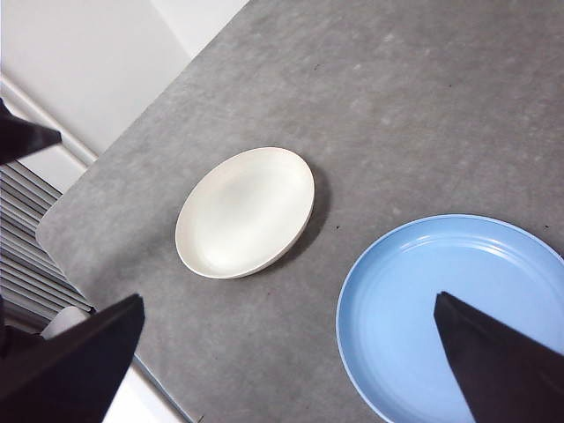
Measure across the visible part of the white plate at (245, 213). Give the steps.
Real size: about 19.5 cm
Edge pixels: (190, 268), (301, 158)
Size in the image = sqrt((301 - 190)^2 + (268 - 158)^2) = 156 px
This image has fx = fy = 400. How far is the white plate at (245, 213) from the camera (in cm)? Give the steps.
Depth = focal length * real size / size in the image = 400 * 19.5 / 156 = 50.0 cm
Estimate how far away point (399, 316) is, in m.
0.368
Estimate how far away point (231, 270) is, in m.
0.477
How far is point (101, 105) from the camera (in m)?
1.292
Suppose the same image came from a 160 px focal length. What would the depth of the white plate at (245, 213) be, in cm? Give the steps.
Depth = focal length * real size / size in the image = 160 * 19.5 / 156 = 20.0 cm
